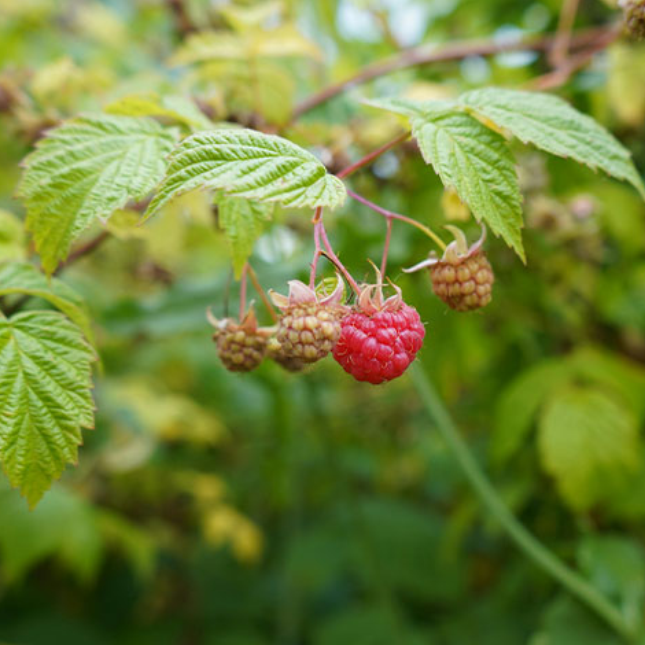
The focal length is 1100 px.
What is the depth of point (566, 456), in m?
0.341
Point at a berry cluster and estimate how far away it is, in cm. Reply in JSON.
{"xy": [354, 327], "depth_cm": 21.0}
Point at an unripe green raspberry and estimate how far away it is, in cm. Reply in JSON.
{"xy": [308, 331], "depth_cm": 20.3}
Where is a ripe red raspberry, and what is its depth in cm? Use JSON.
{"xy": [379, 338], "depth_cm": 20.9}
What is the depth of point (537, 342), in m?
0.438
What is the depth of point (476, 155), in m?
0.218
